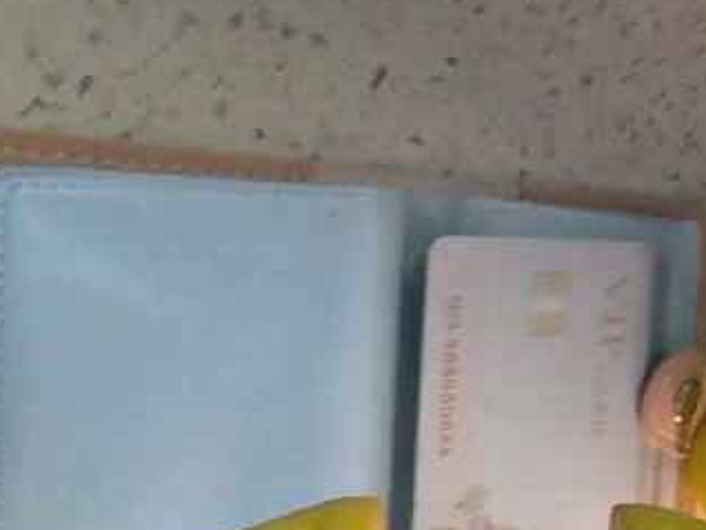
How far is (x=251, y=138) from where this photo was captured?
0.444 feet

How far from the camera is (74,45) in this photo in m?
0.122

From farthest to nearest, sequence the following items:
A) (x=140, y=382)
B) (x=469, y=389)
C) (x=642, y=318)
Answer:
(x=642, y=318)
(x=469, y=389)
(x=140, y=382)

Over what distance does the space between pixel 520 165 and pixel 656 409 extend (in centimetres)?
5.6

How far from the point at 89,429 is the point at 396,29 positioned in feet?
0.255

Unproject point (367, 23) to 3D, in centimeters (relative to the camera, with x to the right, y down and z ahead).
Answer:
(0.3, -4.0, 14.3)

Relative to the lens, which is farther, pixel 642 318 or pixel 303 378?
pixel 642 318

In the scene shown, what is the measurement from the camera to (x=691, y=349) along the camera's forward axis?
17.4 cm

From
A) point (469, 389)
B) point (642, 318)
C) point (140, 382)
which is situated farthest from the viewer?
point (642, 318)

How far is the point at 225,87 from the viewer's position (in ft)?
0.435

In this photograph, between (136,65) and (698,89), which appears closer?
(136,65)

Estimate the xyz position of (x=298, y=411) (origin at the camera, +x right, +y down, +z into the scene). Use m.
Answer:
(-0.008, 0.022, 0.134)

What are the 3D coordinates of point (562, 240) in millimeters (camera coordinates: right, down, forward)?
(39, -5, 159)

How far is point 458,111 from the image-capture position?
0.153 meters

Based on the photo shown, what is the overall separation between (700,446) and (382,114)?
9.6 cm

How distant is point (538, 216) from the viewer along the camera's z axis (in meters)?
0.163

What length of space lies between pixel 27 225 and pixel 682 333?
0.128 meters

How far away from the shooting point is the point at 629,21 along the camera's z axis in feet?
0.558

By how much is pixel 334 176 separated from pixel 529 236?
0.042m

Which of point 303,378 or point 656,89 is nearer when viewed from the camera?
point 303,378

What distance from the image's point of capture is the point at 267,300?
0.131 m

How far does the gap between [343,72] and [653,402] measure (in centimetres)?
8.9

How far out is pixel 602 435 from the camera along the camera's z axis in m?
0.164
